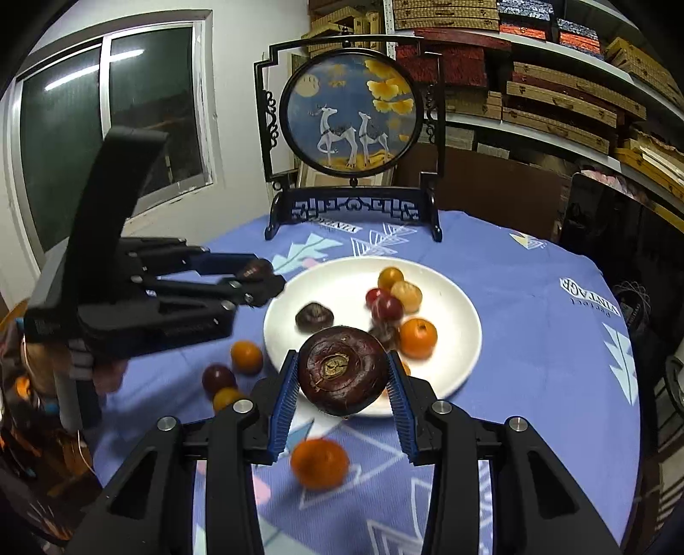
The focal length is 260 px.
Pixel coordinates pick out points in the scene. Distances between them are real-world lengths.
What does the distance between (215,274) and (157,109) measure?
1.434 m

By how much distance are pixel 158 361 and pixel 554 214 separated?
1.346 meters

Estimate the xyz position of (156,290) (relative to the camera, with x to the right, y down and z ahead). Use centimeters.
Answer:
(-10.0, 0.0, 11.5)

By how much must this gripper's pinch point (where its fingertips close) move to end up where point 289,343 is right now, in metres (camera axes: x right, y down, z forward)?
(-0.064, 0.025, 0.168)

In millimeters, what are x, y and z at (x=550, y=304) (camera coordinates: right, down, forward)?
(334, 22, 329)

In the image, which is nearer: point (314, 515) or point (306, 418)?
point (314, 515)

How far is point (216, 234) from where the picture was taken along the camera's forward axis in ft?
4.456

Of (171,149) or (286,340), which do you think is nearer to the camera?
(286,340)

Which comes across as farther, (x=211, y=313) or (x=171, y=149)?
(x=171, y=149)

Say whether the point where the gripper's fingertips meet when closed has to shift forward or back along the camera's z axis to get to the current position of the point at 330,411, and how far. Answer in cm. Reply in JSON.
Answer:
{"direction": "back", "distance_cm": 3.0}

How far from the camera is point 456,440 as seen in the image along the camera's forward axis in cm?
6.1

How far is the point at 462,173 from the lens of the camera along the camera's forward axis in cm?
104.6

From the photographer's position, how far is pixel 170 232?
1.137 metres

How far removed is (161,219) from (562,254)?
159.7 centimetres

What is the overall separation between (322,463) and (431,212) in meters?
0.519

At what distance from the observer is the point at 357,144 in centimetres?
49.9

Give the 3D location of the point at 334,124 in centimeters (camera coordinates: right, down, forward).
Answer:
(-1.9, -35.0, 47.7)

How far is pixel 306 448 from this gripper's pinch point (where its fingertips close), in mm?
102

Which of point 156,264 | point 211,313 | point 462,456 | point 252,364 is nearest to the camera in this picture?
point 462,456

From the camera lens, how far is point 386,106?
0.439 m

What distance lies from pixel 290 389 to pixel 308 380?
0.011 meters

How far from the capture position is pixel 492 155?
947mm

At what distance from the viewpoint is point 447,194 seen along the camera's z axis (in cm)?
113.8

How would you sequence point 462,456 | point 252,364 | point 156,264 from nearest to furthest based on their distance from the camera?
point 462,456 < point 156,264 < point 252,364

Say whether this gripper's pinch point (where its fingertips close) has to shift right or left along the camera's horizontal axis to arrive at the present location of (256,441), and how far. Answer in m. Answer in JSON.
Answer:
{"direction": "left", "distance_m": 0.027}

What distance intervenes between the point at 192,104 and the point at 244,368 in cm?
149.0

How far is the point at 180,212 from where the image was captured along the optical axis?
1.144 metres
